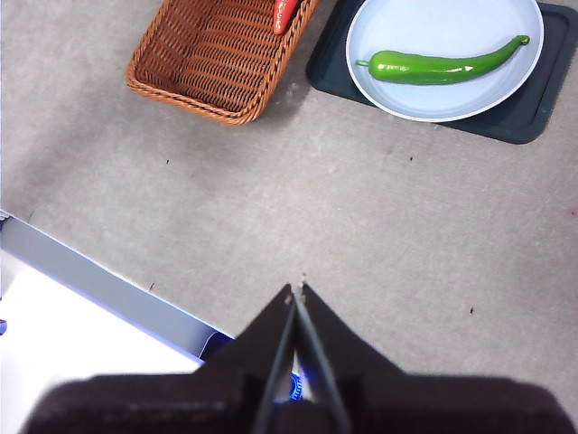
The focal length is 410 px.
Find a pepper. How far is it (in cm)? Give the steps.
Location: (442, 67)
Endpoints: (370, 72), (510, 56)
Apparent span = √((510 − 370)² + (72 − 56)²) = 141 px
Real span ≈ 14.3 cm
Distance from the camera = focal length × real span ÷ apparent span = 410 × 14.3 ÷ 141 = 41.6 cm
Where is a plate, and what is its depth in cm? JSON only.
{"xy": [396, 95], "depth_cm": 45.7}
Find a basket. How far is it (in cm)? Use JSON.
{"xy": [217, 53], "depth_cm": 53.1}
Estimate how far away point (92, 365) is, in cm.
49.7
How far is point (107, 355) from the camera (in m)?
0.495
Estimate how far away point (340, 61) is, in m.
0.491
